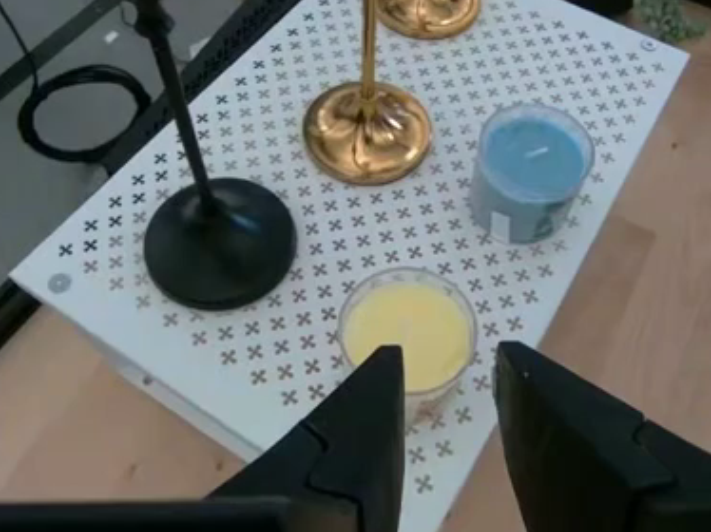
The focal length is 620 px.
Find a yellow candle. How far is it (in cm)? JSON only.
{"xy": [405, 316], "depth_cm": 23.0}
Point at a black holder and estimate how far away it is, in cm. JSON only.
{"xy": [219, 232], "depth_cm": 26.3}
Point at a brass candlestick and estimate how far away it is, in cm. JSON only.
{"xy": [367, 126], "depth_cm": 30.8}
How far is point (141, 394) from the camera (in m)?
0.386
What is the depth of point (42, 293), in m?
0.270
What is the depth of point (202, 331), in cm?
26.5
